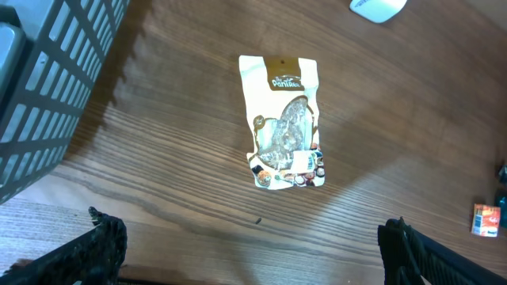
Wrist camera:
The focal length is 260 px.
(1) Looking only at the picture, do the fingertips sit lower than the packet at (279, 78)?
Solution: Yes.
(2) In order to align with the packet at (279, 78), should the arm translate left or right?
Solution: Right.
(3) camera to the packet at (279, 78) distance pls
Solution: ~42.8 centimetres.
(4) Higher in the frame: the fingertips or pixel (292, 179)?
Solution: Pixel (292, 179).
